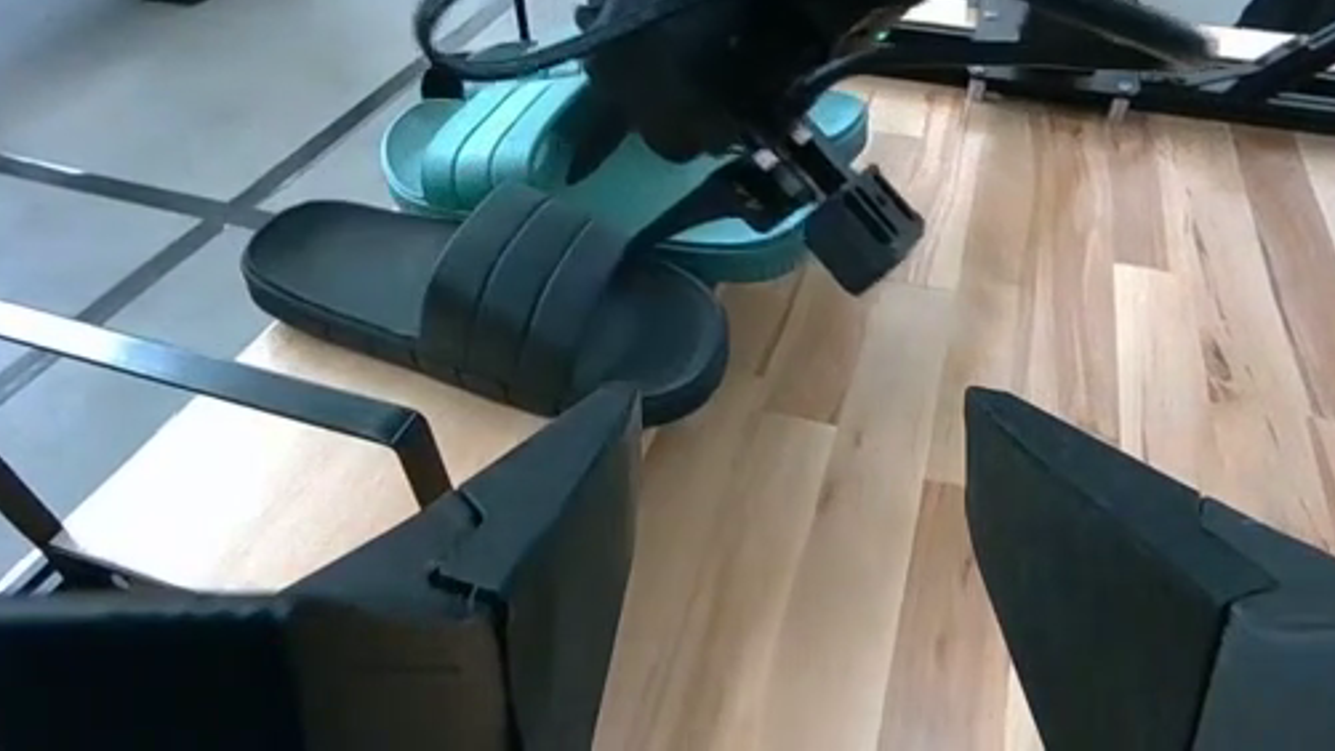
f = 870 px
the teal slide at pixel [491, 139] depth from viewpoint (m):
0.46
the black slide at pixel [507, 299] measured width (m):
0.09
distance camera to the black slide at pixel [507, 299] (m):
0.36
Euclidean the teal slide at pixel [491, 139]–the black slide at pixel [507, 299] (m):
0.13
